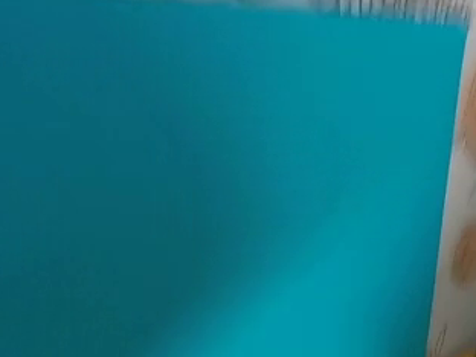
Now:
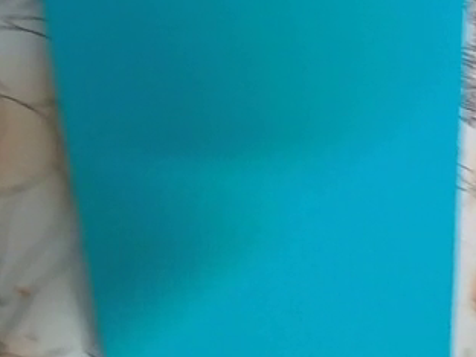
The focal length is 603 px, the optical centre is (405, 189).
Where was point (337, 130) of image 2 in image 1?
[280, 64]
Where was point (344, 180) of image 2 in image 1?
[290, 131]
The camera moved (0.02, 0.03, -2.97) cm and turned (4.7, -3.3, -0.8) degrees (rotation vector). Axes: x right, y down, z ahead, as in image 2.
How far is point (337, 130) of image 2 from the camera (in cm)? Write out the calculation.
In image 1: (280, 64)
Lens distortion: small
Corrected for the turn = (280, 64) rotated by (-4.7, 3.3, 0.8) degrees = (319, 114)
Parallax in x = 319 - 337 = -18 px
Pixels from centre = 319 - 405 = -86 px
Depth = (focal length × move right - pixels from centre × move ahead) / parallax = (603 × 0.02 - (-86) × (-2.97)) / (-18) = (12.06 - 255.42) / (-18) = -243.36 / (-18) = 13.5 cm
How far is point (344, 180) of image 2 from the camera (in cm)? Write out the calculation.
In image 1: (290, 131)
Lens distortion: small
Corrected for the turn = (290, 131) rotated by (-4.7, 3.3, 0.8) degrees = (327, 180)
Parallax in x = 327 - 344 = -17 px
Pixels from centre = 327 - 405 = -78 px
Depth = (focal length × move right - pixels from centre × move ahead) / parallax = (603 × 0.02 - (-78) × (-2.97)) / (-17) = (12.06 - 231.66) / (-17) = -219.6 / (-17) = 12.9 cm
